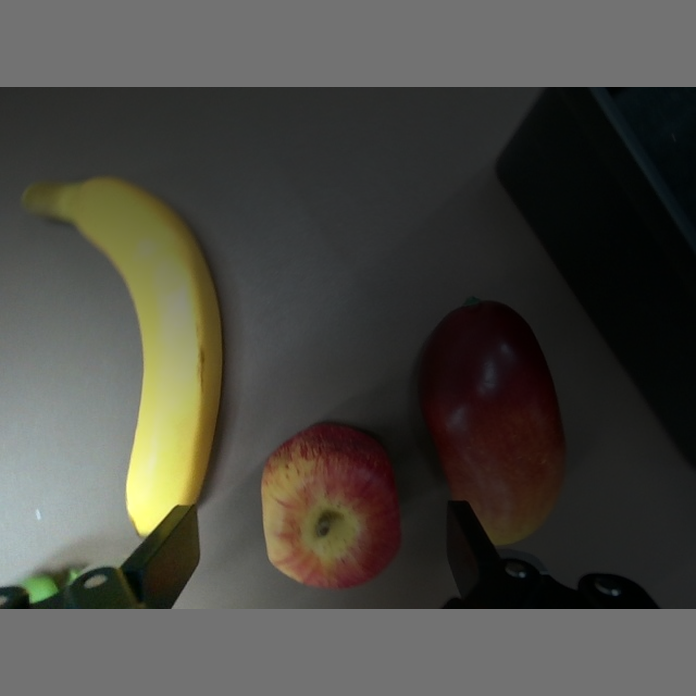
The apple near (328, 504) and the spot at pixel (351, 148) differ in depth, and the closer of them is the apple near (328, 504).
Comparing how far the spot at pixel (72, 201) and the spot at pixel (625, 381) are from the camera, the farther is the spot at pixel (625, 381).
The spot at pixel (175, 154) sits 22.4 centimetres from the camera.
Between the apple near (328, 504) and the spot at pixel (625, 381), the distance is 18.4 centimetres.
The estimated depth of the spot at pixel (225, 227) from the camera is 22.8 centimetres.
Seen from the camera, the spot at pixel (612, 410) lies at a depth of 24.2 centimetres.
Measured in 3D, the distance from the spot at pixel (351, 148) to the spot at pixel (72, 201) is 14.3 centimetres.
